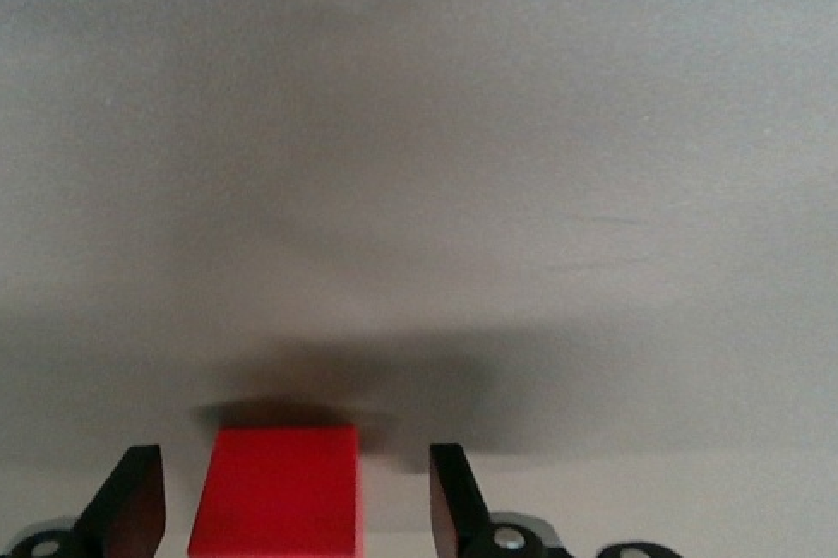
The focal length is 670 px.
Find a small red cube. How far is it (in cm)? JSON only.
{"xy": [275, 529], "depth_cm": 13.8}
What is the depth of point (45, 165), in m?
0.130
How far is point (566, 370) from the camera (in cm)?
15.1
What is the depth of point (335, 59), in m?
0.118
